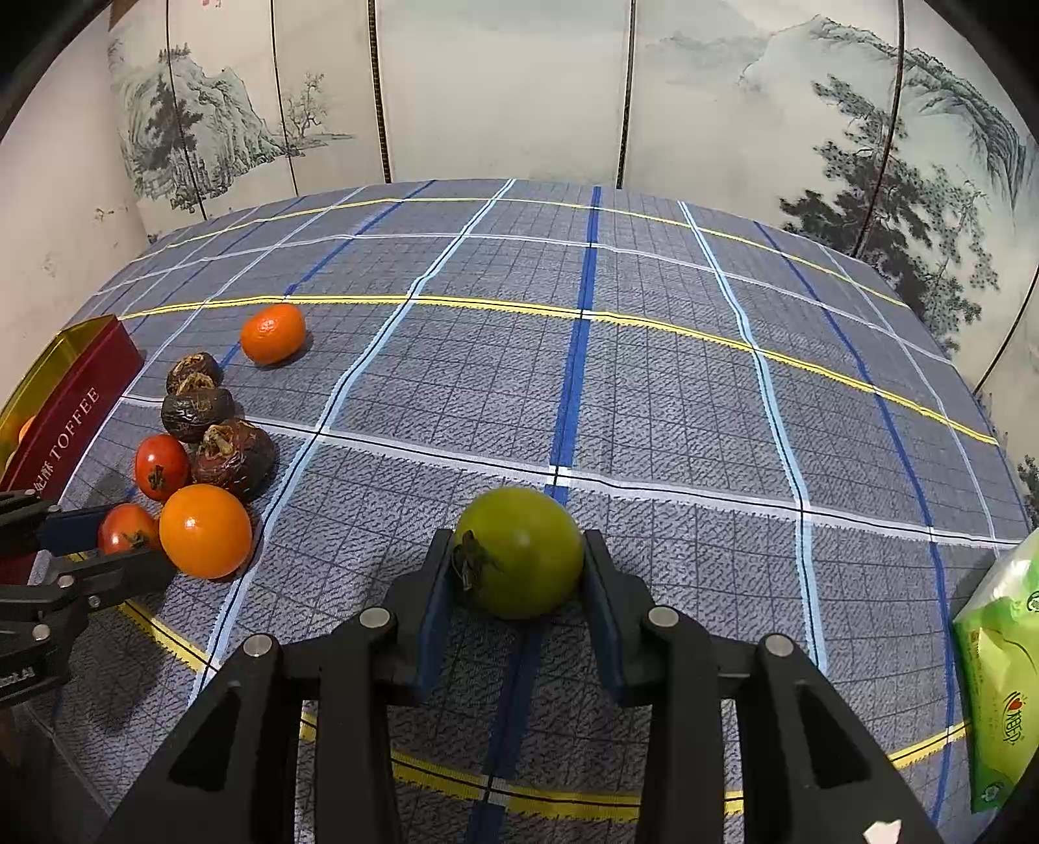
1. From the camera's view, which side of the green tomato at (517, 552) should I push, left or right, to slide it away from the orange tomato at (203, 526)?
left
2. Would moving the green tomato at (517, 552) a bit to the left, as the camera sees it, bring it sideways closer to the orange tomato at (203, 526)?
yes
